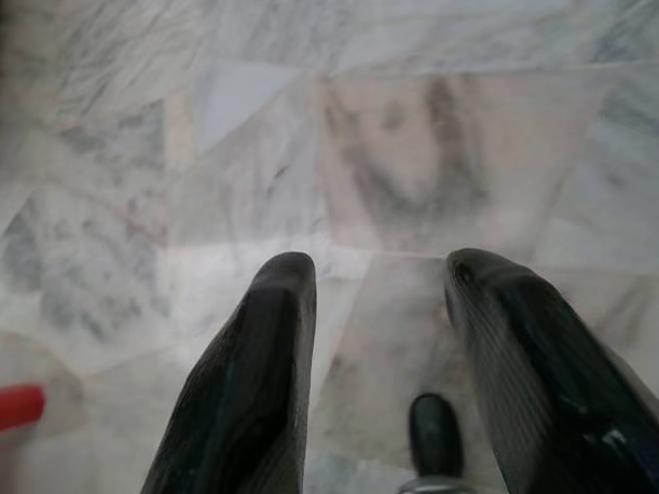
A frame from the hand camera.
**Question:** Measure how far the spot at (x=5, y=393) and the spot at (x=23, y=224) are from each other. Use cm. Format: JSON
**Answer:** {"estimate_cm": 35.9}

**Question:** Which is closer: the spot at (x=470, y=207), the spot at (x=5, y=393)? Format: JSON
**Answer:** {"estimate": "spot at (x=470, y=207)"}

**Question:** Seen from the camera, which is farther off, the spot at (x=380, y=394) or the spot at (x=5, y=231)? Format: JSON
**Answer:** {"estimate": "spot at (x=5, y=231)"}

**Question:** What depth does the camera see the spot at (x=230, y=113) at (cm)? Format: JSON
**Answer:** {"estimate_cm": 86.0}

